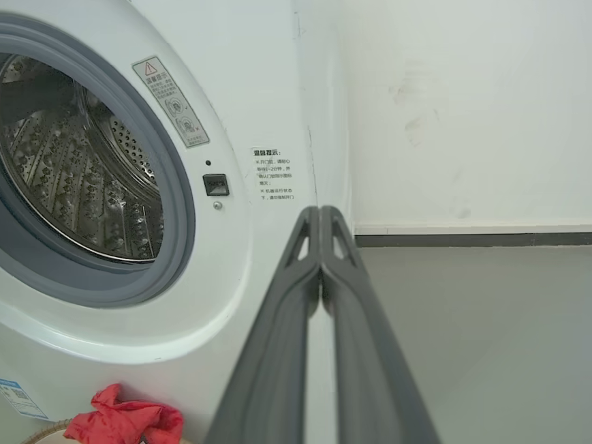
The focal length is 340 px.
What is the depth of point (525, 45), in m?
0.757
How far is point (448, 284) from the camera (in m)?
0.859
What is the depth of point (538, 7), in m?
0.723
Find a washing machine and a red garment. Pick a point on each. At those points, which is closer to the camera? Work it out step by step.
Washing machine: pixel (116, 140), depth ≈ 72.6 cm
Red garment: pixel (129, 423), depth ≈ 42.7 cm
Comparison: 42.7 < 72.6
Answer: red garment
